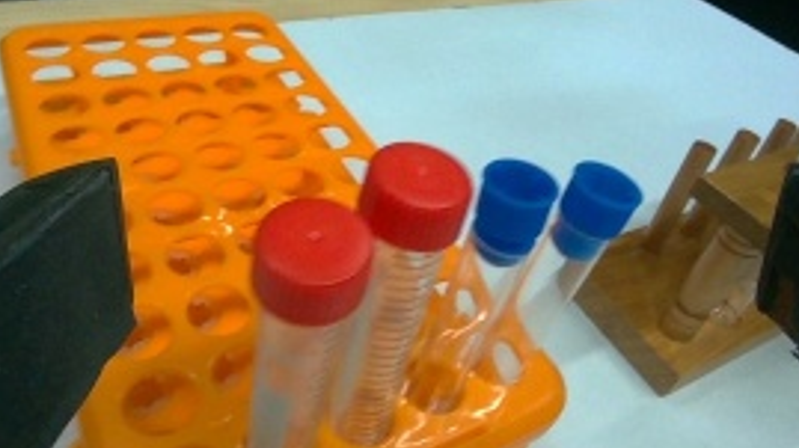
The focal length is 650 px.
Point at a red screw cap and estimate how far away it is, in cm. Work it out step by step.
Location: (316, 241)
Edge pixels: (313, 200), (313, 324)
Size in the image = 324 - 200 = 124 px
Real size ≈ 2.2 cm
Depth = focal length * real size / size in the image = 650 * 2.2 / 124 = 11.5 cm
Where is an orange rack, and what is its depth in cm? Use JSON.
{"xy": [188, 96], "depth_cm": 26.9}
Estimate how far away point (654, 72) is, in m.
0.482
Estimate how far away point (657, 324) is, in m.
0.258
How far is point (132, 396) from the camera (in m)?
0.160
